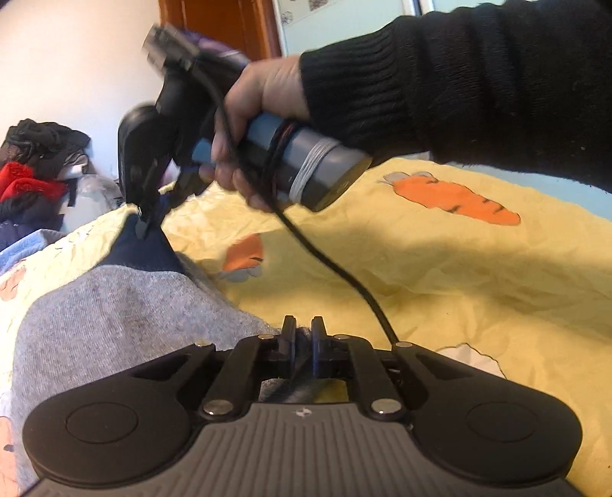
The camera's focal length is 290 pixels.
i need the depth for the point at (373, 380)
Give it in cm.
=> Its depth is about 7.1 cm.
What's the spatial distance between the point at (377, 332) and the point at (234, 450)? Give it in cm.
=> Best guess: 14.4 cm.
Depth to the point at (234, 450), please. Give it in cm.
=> Around 4.5 cm.
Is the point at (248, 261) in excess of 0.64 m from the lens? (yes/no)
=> no
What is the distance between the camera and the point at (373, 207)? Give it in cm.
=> 33.4 cm.
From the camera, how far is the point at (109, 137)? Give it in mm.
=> Estimated at 1680 mm.
